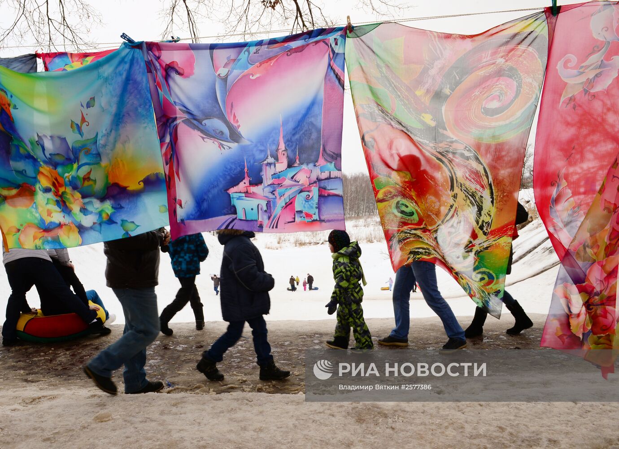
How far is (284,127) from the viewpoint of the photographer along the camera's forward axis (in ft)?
12.6

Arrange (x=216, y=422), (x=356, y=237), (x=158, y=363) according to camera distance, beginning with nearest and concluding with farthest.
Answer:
(x=216, y=422) < (x=158, y=363) < (x=356, y=237)

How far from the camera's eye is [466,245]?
3.60 metres

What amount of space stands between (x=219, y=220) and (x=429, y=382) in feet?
6.81

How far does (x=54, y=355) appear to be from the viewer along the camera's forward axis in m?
4.98

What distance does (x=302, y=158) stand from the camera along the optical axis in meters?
3.81

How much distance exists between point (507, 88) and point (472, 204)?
95 cm

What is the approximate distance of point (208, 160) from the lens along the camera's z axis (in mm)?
3857

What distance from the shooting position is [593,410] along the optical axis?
2768 mm

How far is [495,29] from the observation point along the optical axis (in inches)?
145

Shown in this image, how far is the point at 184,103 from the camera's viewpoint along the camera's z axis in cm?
387

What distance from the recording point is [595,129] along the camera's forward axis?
3568mm

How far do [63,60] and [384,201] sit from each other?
3.41 meters

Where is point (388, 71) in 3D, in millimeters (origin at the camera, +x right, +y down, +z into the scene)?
(638, -1230, 3766)

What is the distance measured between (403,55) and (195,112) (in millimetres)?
1763

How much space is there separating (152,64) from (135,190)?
1.06m

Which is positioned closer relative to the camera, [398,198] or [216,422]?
[216,422]

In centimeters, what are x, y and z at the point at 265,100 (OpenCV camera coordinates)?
(-36, -102, 385)

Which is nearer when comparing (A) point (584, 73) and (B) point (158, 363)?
(A) point (584, 73)

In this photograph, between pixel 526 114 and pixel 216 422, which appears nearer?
pixel 216 422

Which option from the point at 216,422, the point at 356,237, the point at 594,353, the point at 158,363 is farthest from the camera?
the point at 356,237

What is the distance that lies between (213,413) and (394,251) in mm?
1795

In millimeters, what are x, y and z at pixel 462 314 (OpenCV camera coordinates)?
(2797, 1655, 8562)
